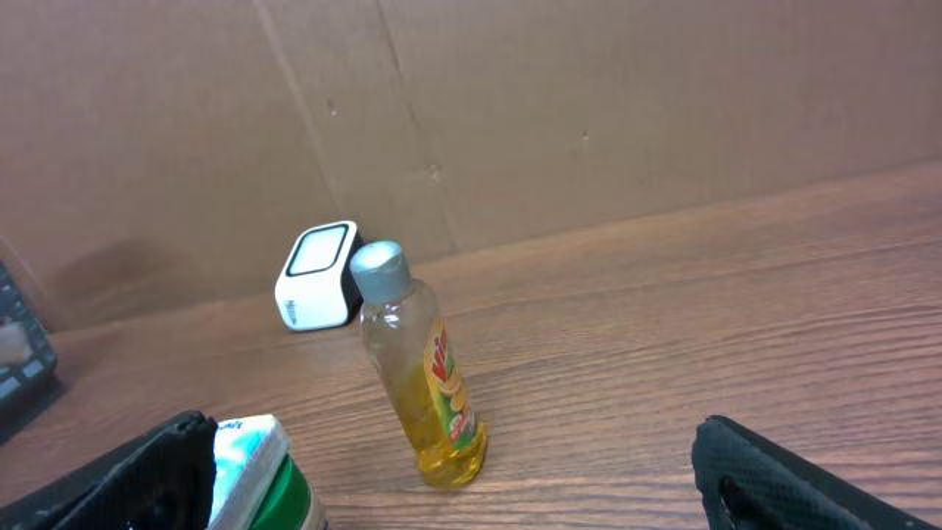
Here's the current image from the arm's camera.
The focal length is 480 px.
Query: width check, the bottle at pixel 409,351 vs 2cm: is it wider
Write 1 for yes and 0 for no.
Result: 1
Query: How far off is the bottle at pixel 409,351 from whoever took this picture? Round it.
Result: 28cm
